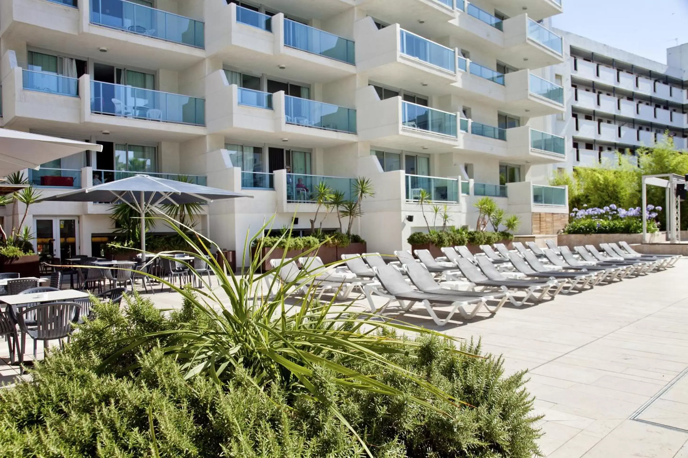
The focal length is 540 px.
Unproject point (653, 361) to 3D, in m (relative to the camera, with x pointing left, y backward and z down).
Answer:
(-3.53, -6.20, 1.51)

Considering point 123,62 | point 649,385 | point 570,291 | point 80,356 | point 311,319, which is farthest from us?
point 123,62

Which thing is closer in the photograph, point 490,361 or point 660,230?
point 490,361

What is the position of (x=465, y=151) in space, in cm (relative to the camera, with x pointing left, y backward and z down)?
(-606, -2712, -389)

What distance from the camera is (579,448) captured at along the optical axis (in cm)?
384

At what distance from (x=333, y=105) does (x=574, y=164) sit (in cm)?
2434

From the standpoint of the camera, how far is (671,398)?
489 cm

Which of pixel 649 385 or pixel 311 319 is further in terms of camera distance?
pixel 649 385

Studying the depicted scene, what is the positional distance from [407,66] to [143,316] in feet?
67.6

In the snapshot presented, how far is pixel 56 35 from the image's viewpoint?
670 inches

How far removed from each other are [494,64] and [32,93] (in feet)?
76.6

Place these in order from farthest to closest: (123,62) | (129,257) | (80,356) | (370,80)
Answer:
(370,80) → (123,62) → (129,257) → (80,356)

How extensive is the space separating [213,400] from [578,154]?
4264 cm

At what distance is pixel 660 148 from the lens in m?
34.6

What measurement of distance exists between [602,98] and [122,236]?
125ft

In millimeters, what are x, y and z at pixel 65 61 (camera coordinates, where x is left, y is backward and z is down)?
(9433, -18469, -5696)

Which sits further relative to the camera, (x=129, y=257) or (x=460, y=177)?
(x=460, y=177)

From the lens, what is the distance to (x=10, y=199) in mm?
16172

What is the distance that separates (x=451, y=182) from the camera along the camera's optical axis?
2398 cm

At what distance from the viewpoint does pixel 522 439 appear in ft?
9.32

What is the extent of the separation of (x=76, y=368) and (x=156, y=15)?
1835cm

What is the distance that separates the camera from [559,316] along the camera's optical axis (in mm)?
9188

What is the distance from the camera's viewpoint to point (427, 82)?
24.6 meters
